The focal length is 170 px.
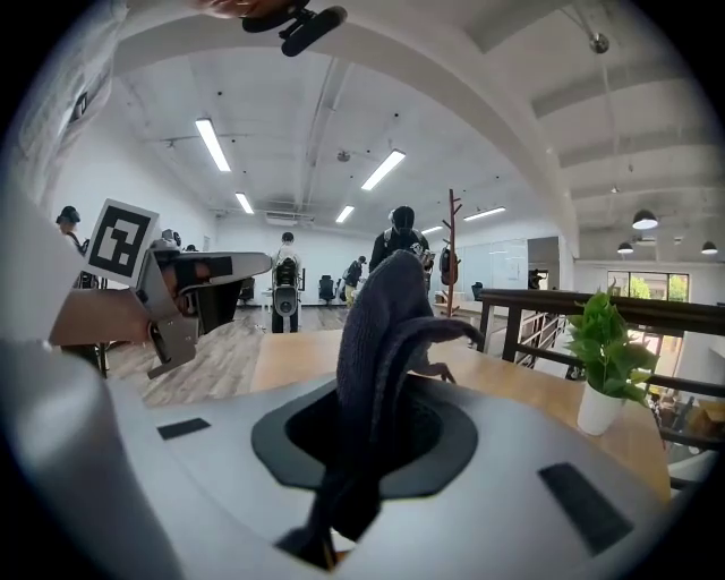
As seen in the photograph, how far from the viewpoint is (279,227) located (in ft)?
15.888

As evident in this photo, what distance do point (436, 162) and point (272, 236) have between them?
191.22 inches

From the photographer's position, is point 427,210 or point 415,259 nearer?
point 415,259

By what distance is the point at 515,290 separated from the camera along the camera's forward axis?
22.97 inches

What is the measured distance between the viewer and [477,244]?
15.341ft

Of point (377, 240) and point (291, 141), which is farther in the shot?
point (291, 141)

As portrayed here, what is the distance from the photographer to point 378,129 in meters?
2.315

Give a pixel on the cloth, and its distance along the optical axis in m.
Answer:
(380, 352), 0.078 m

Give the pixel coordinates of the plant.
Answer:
[602,352]

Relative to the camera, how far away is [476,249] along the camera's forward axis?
471.0 centimetres

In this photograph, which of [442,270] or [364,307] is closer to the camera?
[364,307]

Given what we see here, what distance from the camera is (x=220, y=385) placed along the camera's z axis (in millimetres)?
1232

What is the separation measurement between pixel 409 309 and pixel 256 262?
0.172 metres

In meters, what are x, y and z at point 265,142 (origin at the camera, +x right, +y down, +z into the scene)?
(-1.796, -2.597, 2.222)

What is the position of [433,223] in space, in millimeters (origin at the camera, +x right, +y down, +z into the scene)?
(2339, -2296, 5638)

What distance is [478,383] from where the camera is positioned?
0.394 meters

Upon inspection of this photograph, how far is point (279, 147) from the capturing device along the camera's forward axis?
2.437m

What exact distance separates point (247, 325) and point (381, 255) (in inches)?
126.76

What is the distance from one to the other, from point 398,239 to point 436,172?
3.260 metres
